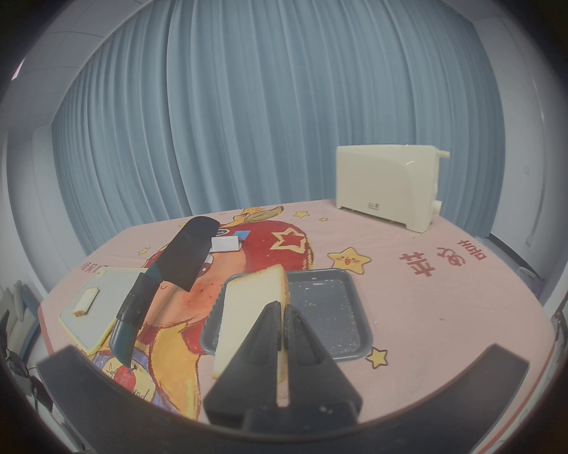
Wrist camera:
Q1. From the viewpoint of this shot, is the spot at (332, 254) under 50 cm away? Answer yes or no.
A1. Yes

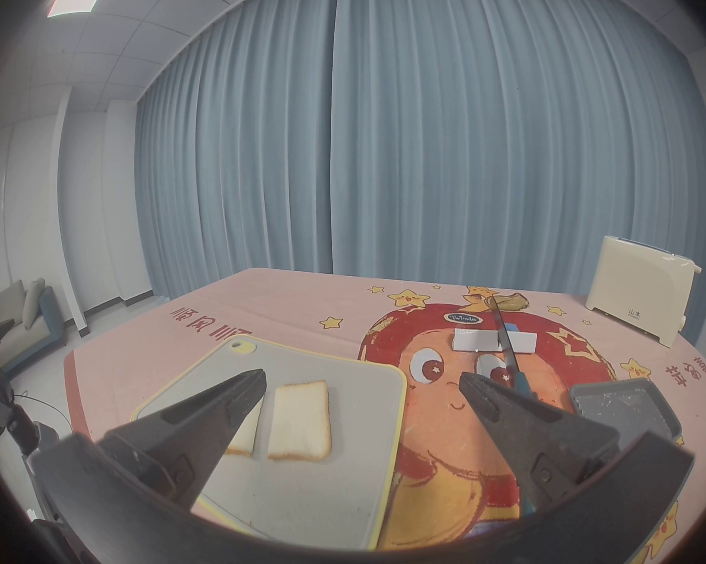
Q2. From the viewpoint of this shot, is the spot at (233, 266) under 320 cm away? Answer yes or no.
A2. Yes

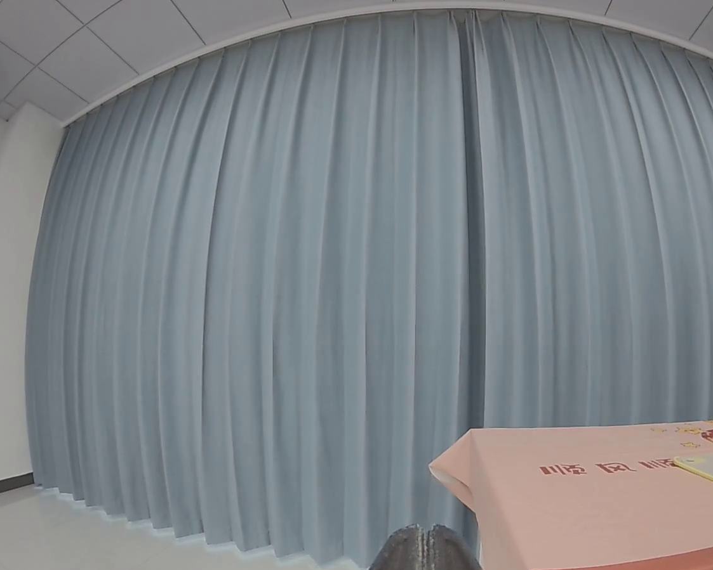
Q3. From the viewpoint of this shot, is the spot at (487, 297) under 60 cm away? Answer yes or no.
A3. No

